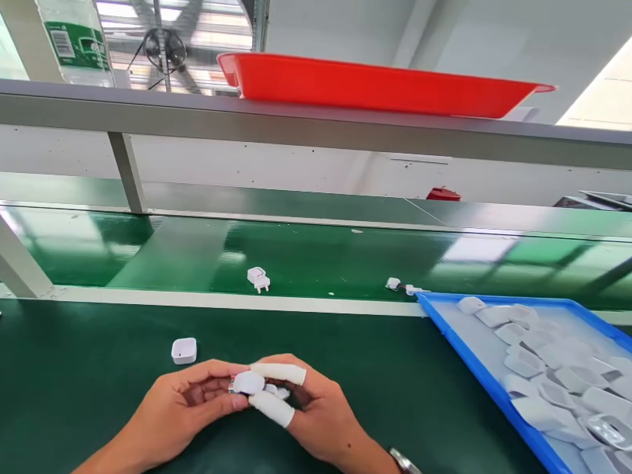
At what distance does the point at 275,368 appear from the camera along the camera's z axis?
29.3 centimetres

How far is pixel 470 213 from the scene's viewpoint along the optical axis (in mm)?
2865

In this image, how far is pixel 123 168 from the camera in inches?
23.73

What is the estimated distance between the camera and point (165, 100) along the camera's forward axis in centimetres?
22.4

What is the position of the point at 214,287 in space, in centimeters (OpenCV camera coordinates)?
(-22.1, 14.5, 50.8)

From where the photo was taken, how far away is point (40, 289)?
385 millimetres

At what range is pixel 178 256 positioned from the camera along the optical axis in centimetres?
56.9

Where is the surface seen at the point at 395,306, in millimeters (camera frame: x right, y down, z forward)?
(146, 176, 528)

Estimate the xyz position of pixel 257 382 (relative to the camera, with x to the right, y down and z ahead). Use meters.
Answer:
(-0.067, 0.214, 0.280)

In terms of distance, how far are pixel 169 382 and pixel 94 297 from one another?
0.317 meters

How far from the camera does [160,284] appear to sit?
482 mm

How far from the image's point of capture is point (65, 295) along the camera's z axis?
400mm

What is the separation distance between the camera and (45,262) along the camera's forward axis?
47.9 cm
